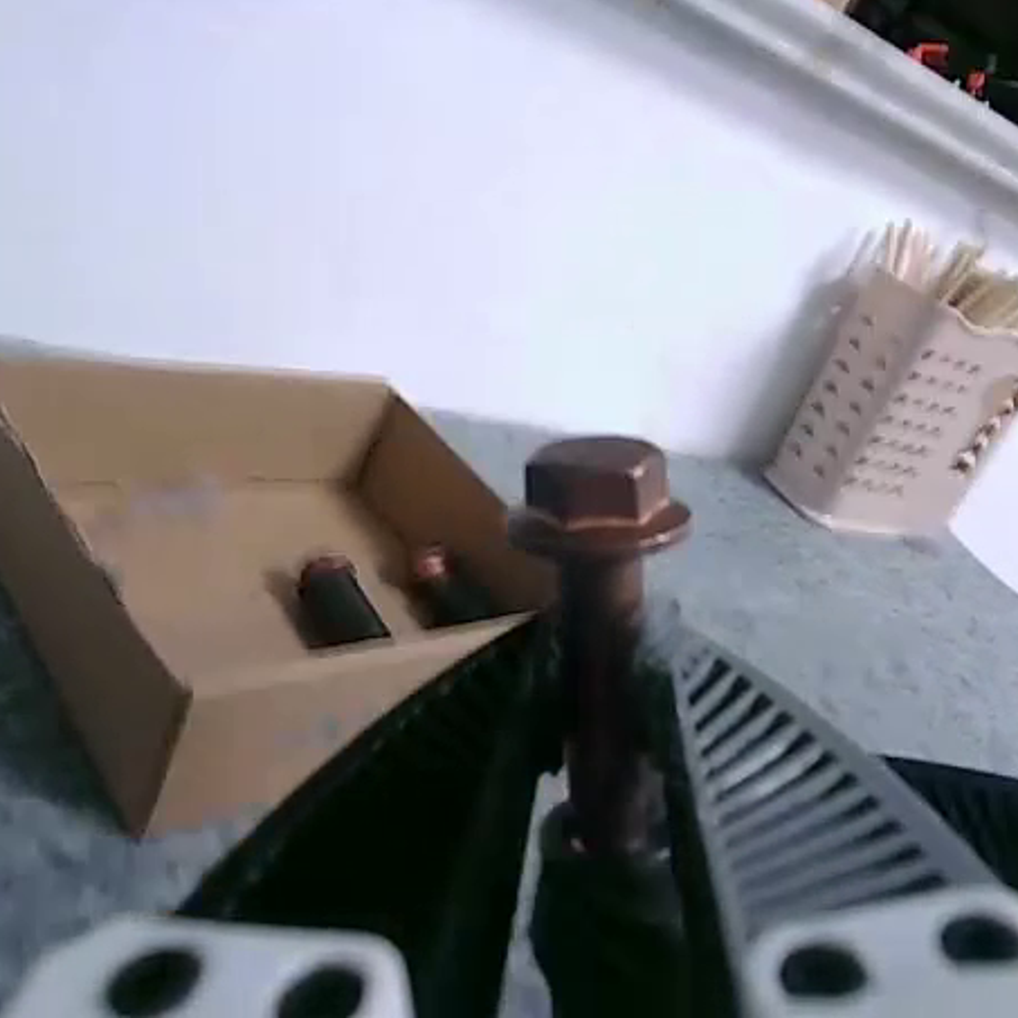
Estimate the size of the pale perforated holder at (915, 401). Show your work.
True span ≈ 15.8 cm
Opposite edges: (860, 528), (957, 313)
Span in pixels = √((957 - 860)² + (528 - 313)²) = 236 px
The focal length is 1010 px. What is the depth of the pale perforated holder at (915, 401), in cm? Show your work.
Depth = focal length · true span / span in pixels = 1010 · 15.8 / 236 = 67.6 cm
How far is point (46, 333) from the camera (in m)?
0.432
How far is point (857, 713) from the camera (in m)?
0.463
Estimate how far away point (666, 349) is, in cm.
61.1
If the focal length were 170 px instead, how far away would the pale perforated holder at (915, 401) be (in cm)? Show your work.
Depth = focal length · true span / span in pixels = 170 · 15.8 / 236 = 11.4 cm
